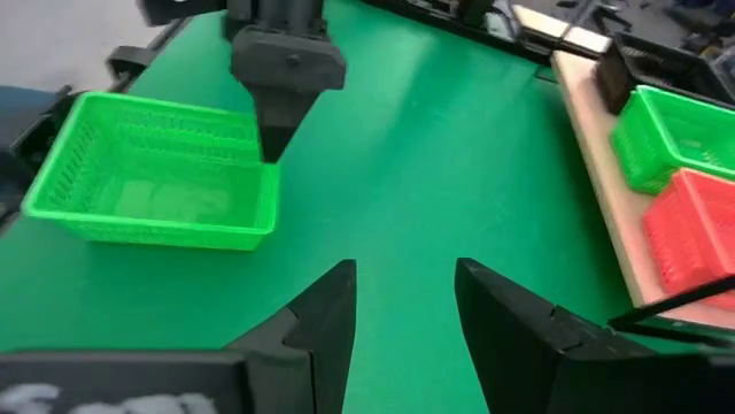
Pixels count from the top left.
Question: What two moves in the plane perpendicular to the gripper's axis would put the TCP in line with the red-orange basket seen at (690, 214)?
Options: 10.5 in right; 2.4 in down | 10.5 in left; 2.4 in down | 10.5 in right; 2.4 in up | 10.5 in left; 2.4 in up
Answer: 10.5 in right; 2.4 in down

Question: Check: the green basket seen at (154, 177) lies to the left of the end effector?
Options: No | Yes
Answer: Yes

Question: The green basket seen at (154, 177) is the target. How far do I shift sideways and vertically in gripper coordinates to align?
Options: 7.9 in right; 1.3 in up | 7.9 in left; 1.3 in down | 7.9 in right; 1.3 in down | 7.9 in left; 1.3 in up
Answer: 7.9 in left; 1.3 in down

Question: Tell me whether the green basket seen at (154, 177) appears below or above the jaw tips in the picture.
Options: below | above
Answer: above

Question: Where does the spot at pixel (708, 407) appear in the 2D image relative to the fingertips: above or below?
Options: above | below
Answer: below

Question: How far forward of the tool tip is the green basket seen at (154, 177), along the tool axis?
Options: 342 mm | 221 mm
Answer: 221 mm

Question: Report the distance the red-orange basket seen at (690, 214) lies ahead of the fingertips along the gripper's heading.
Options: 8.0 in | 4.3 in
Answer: 8.0 in

